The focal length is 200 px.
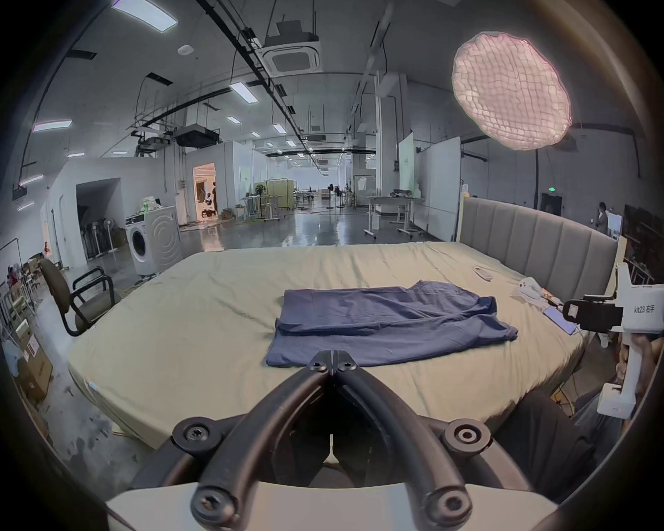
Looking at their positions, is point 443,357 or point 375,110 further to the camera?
point 375,110

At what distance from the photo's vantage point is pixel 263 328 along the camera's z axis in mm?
492

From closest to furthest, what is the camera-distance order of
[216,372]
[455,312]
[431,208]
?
[216,372]
[455,312]
[431,208]

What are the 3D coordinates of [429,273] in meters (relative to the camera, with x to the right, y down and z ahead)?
(0.434, 0.031, 0.813)

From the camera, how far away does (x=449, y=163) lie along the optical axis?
2544 millimetres

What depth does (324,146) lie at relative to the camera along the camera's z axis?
6.808 metres

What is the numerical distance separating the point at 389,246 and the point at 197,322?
1.080 metres

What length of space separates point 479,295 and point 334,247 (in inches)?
33.09

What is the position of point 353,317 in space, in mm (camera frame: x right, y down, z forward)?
(58, 143, 533)

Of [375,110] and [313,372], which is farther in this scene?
[375,110]

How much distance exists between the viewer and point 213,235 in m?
4.201

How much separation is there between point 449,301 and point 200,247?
4091mm

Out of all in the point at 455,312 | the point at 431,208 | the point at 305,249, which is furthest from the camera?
the point at 431,208

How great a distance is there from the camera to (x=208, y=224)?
18.496 feet

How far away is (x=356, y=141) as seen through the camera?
6475mm

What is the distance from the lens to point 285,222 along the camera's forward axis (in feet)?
17.152

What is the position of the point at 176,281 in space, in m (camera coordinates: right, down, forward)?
(-0.750, 0.074, 0.753)

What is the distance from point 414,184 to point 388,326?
3946mm

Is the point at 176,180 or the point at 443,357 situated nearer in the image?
the point at 443,357

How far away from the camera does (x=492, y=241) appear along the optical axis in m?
0.940

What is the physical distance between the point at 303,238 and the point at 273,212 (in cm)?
278.5

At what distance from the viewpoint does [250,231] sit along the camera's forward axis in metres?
4.448

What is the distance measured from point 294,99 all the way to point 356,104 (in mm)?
2306
